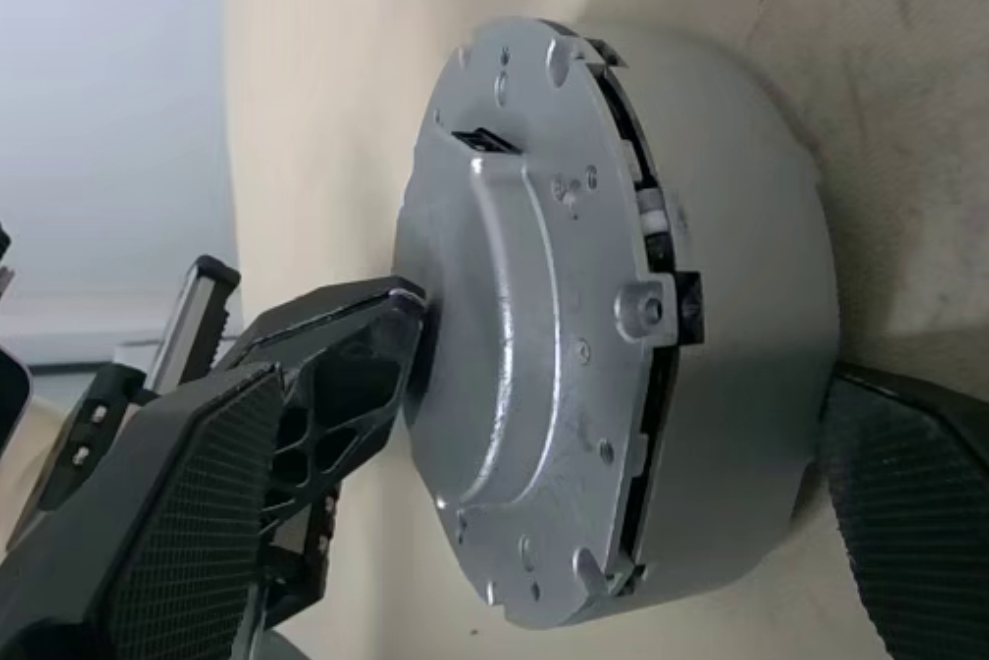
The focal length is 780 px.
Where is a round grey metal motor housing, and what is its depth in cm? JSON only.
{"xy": [727, 319], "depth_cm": 8.2}
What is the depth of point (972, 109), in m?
0.082
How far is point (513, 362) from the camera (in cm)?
10.1
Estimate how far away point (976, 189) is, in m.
0.082
